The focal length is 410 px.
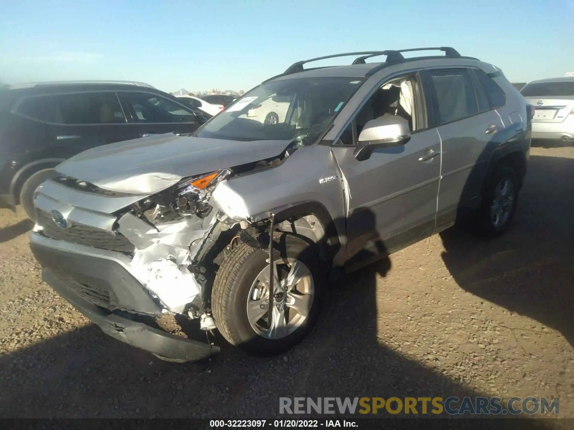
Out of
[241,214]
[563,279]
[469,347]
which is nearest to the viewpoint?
[241,214]

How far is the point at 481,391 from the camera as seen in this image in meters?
2.55

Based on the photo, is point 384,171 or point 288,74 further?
point 288,74

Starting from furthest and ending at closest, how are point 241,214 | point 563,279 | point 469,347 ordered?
point 563,279 > point 469,347 > point 241,214

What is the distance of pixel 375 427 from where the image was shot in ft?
7.75

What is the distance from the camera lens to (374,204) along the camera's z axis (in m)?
3.22

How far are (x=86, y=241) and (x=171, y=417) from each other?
1194 mm

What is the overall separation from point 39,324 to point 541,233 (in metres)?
5.24

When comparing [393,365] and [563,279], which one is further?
[563,279]

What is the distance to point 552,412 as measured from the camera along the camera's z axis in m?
2.39

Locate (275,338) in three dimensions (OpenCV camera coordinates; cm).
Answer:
(-8, 84, 281)

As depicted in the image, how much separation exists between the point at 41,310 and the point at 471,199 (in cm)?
414

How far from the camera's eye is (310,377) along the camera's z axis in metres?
2.71

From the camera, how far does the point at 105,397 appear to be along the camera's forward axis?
8.50 feet

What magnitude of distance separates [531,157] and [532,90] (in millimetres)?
2317

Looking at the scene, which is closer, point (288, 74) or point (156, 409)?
point (156, 409)

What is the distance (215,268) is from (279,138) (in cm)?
118

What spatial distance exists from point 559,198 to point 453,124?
3.39 m

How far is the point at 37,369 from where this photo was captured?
9.28 feet

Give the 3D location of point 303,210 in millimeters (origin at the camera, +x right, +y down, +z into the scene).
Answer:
(109, -31, 2762)

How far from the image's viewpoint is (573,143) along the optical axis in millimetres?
9594

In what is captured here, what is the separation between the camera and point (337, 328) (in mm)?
3191

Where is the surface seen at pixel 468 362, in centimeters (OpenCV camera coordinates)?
(124, 101, 280)
